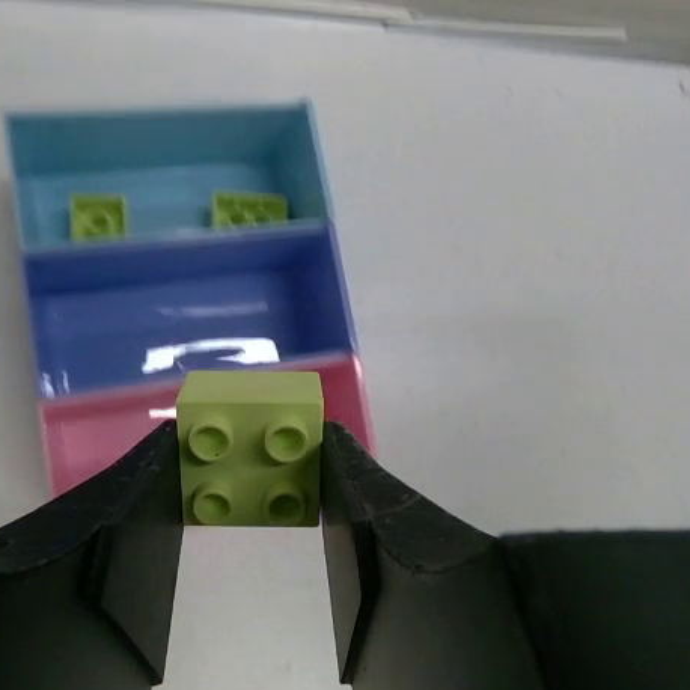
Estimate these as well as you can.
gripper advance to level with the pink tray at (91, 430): 11.1 cm
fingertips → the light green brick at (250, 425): 2.1 cm
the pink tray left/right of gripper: left
